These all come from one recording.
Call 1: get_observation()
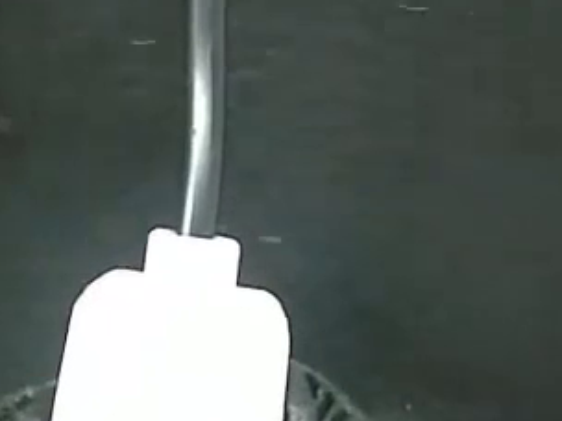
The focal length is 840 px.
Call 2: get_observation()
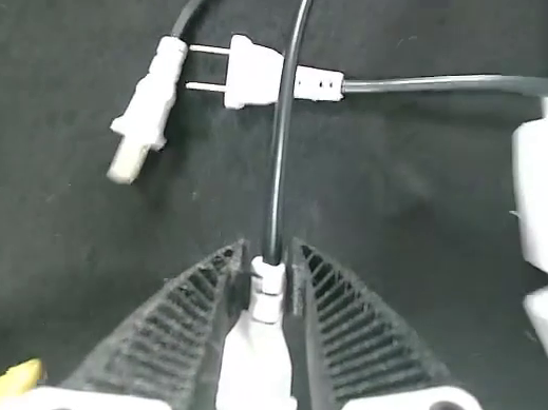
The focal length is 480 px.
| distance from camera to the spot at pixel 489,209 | 16 centimeters |
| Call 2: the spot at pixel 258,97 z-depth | 17 centimeters |
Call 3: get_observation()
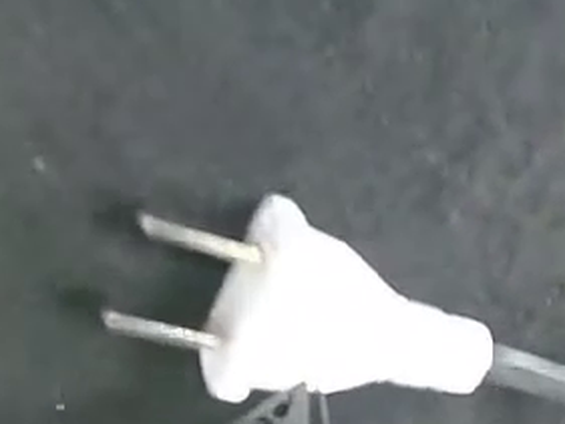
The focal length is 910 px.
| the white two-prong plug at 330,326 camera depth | 11 centimeters |
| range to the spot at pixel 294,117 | 11 centimeters |
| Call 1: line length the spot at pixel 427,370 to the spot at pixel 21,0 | 13 centimeters |
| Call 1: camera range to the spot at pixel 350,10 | 20 centimeters |
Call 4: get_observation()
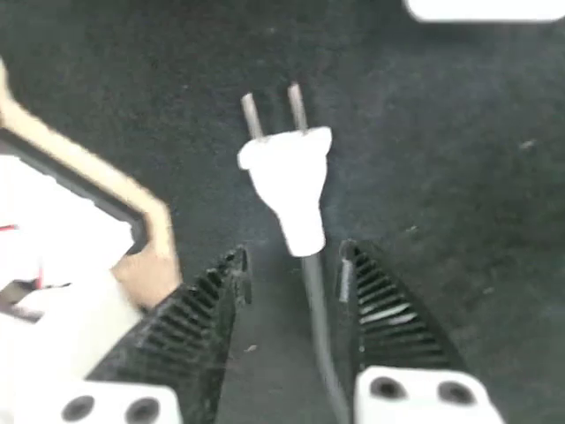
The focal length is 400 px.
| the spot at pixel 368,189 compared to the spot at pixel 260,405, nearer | the spot at pixel 368,189 |
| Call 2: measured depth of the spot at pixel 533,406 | 17 centimeters |
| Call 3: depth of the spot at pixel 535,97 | 12 centimeters |
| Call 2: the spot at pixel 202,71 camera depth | 18 centimeters |
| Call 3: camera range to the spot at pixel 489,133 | 12 centimeters |
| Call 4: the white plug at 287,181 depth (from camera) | 11 centimeters |
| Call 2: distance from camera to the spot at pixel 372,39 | 16 centimeters |
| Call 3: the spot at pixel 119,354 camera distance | 12 centimeters |
